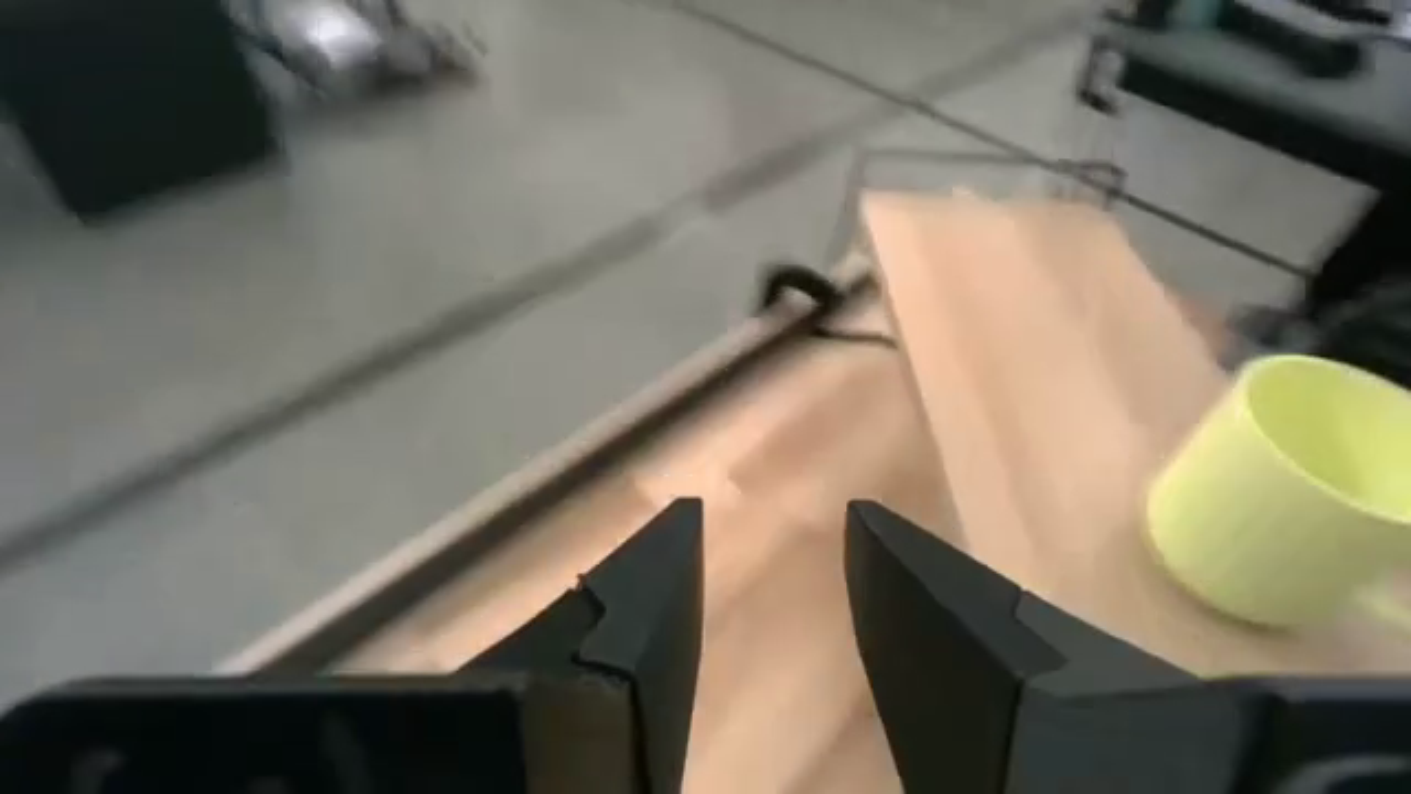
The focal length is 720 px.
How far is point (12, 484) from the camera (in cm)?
149.3
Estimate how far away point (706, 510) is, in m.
0.521
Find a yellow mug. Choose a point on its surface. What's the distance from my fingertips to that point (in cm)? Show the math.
Where the fingertips would meet: pixel (777, 528), depth ≈ 11.0 cm
Yellow mug: pixel (1282, 492), depth ≈ 26.4 cm
Forward = object depth − fingertip depth = 26.4 − 11.0 = 15.4 cm
Right of the fingertips ≈ 20.3 cm
Down from the fingertips ≈ 1.4 cm
Straight-line distance = √(forward² + right² + down²) = √(15.4² + 20.3² + 1.4²) = 25.5 cm
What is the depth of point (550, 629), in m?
0.066
